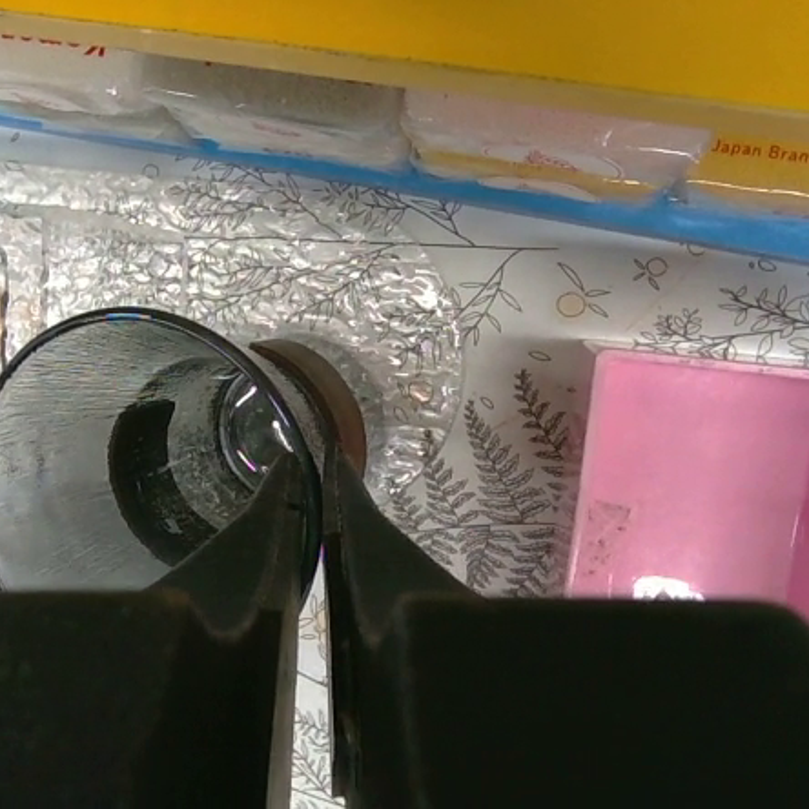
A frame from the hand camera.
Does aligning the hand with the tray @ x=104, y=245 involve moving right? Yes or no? no
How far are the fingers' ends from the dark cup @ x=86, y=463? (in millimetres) 72 millimetres
